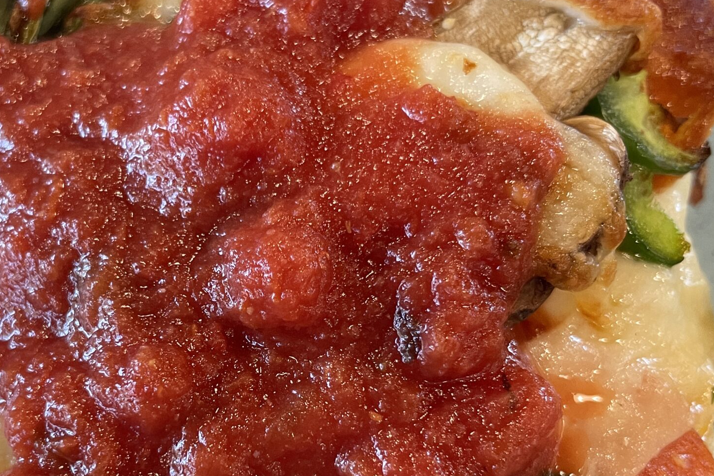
### I'd like the distance from the camera to the green pepper slice at 642,126. A rough figure will do.
0.15 m.

### I'd like the distance from the camera to the white mushroom piece at 575,181. A rough figure will do.
0.13 m.

### I'd like the distance from the camera to the spot at 172,296. A rough figure will do.
0.13 m.

### I'd like the distance from the camera to the spot at 75,422. A rough figure will do.
0.13 m.

### I'd like the distance from the camera to the spot at 346,14. A rough figure will do.
0.14 m.

### I'd like the distance from the camera to the spot at 508,98. A rough figure will do.
0.13 m.

